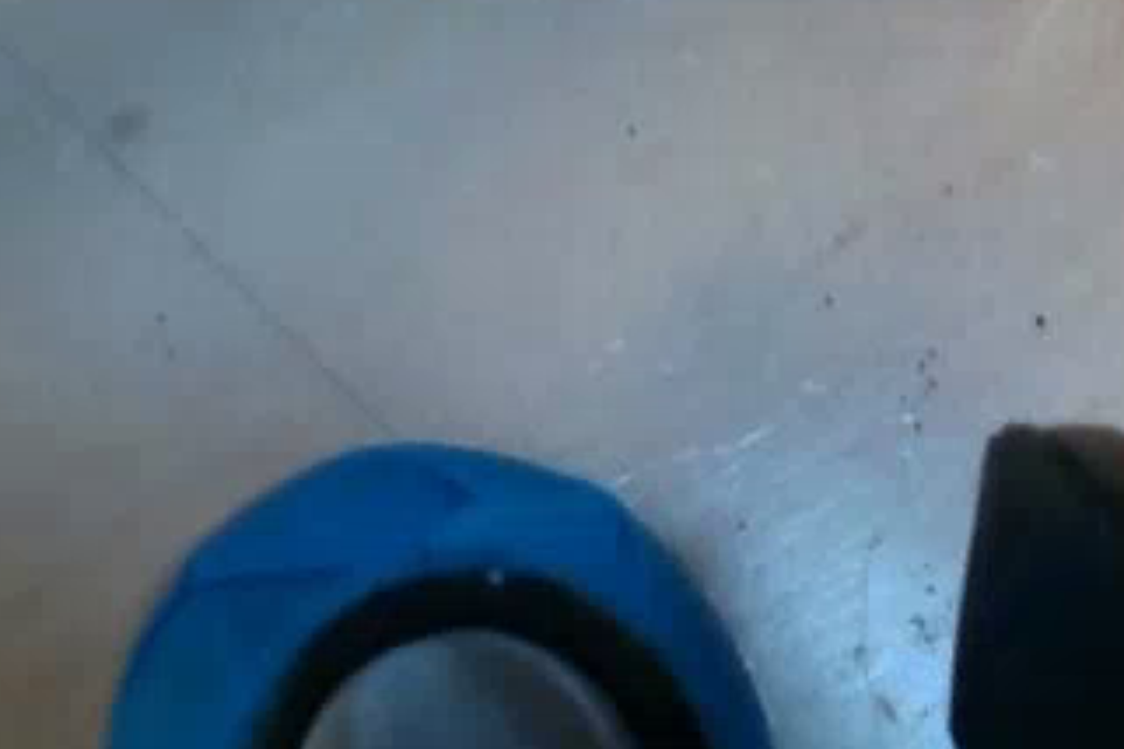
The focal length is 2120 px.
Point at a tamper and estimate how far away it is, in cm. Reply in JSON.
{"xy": [439, 719], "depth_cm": 10.4}
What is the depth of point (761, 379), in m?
0.178
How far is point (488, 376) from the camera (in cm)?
17.9
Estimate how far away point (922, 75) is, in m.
0.185
